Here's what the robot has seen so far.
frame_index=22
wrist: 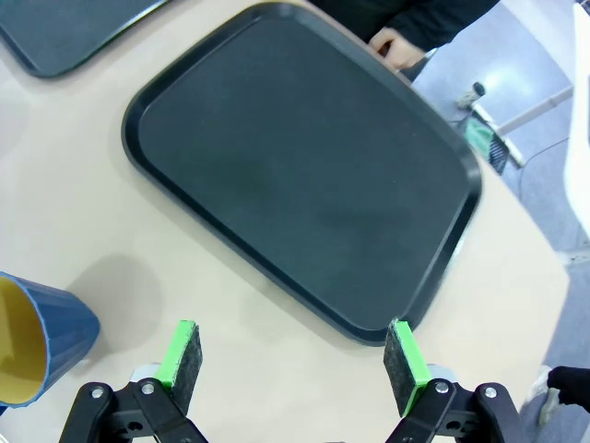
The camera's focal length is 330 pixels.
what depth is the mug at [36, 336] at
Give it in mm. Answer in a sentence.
It's 203 millimetres away.

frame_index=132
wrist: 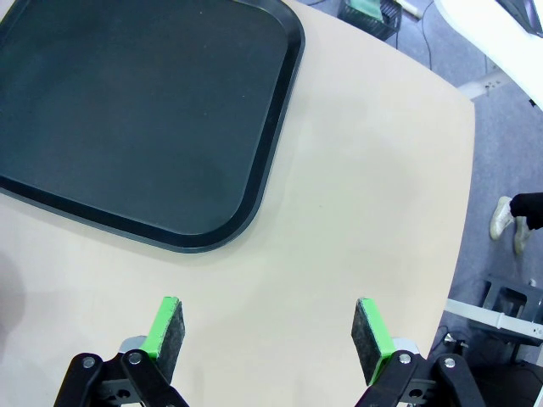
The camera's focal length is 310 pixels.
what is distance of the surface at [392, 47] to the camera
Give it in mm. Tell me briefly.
Roughly 310 millimetres from the viewpoint.

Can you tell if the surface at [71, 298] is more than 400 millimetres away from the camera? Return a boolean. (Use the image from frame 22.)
False

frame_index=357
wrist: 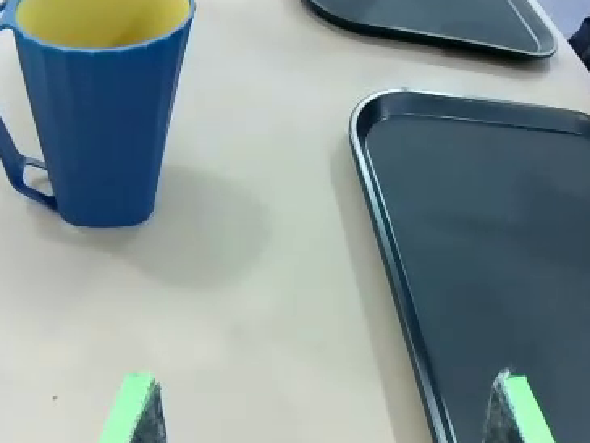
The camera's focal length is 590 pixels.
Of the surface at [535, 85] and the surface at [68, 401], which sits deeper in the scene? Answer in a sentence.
It's the surface at [535, 85].

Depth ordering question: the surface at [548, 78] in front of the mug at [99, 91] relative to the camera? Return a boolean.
False

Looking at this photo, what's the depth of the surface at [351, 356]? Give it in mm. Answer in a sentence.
The camera is 278 millimetres from the surface at [351, 356].

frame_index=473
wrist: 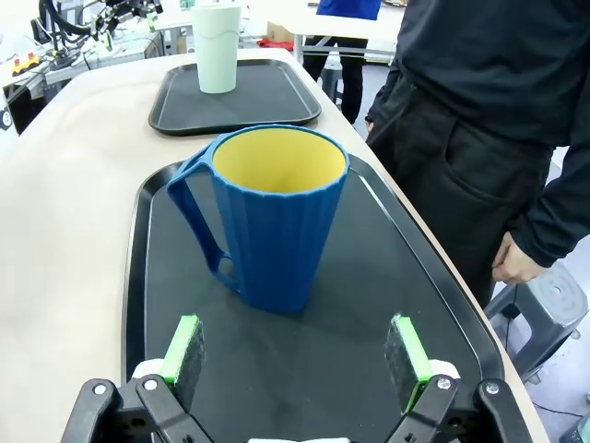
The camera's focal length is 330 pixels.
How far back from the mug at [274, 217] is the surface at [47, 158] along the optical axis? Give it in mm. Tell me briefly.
Looks like 235 millimetres.

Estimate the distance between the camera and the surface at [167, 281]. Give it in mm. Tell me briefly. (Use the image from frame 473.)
About 260 millimetres.

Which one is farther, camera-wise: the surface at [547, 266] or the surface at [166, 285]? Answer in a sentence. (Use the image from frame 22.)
The surface at [547, 266] is further away.

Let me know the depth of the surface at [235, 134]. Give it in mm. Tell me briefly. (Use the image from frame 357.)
About 363 millimetres.

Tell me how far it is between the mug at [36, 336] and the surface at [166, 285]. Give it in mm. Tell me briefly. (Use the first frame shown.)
Looks like 128 millimetres.

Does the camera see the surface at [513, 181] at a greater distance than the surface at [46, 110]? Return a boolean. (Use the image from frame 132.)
True

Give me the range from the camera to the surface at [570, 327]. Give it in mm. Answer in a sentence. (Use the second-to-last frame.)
That's 311 millimetres.

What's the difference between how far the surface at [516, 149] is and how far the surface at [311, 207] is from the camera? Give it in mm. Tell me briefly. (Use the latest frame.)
183 millimetres farther.

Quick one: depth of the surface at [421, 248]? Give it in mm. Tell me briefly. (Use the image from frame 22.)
327 millimetres or so.

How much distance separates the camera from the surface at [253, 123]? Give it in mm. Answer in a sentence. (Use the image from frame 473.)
That's 469 millimetres.

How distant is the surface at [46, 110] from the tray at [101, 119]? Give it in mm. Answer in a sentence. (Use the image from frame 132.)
I'd say 64 millimetres.

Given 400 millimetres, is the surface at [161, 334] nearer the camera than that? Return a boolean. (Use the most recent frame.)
True

